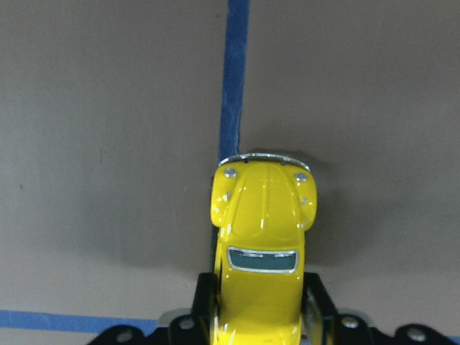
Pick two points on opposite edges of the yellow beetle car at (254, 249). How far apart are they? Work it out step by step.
Real span ~ 3.8 cm
Opposite edges: (215, 249), (304, 249)
Span in pixels = 304 - 215 = 89 px
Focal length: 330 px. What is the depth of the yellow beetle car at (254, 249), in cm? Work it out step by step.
Distance from the camera = focal length * real span / span in pixels = 330 * 3.8 / 89 = 14.1 cm
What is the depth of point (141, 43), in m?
0.152
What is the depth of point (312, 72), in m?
0.156
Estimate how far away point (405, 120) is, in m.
0.161
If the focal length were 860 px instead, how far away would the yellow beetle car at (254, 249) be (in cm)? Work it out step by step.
Distance from the camera = focal length * real span / span in pixels = 860 * 3.8 / 89 = 36.7 cm
